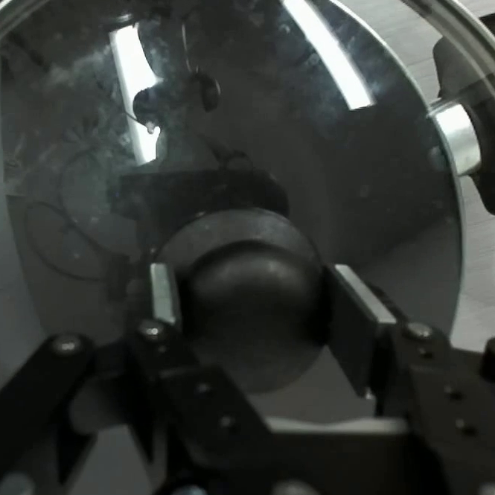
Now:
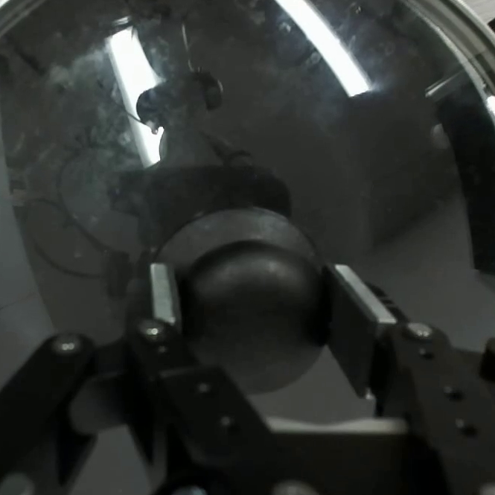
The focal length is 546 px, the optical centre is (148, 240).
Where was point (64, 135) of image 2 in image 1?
moved
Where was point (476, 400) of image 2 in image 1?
on the gripper
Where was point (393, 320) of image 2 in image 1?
on the gripper
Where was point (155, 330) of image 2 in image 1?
on the gripper
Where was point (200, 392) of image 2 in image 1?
on the gripper
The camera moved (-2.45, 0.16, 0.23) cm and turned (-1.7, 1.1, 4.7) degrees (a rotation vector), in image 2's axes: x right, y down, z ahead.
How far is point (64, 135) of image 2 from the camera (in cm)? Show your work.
Same point in image 1: it moved, so can't triangulate
Depth by eye: about 20.3 cm
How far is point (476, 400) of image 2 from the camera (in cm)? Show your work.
Same point in image 1: it moves with the camera, so can't triangulate
Depth by eye: about 9.6 cm
